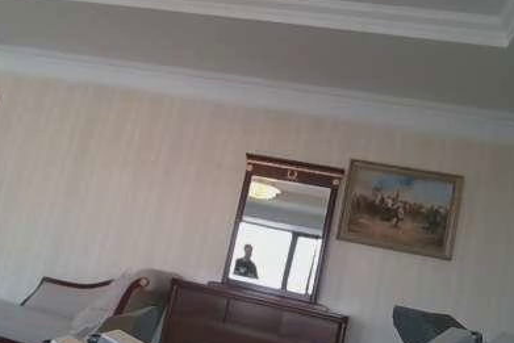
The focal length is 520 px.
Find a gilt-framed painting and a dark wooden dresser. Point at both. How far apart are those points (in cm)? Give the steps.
Gilt-framed painting: pixel (401, 209), depth ≈ 363.3 cm
Dark wooden dresser: pixel (251, 334), depth ≈ 320.4 cm
Offset in the image plane ≈ 130.1 cm
Depth offset = 363.3 - 320.4 = 42.9 cm
Total distance = √(offset in the image plane² + depth offset²) = √(130.1² + 42.9²) = 137.0 cm
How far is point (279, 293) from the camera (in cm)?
362.9
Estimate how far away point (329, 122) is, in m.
3.837
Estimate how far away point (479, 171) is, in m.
3.593
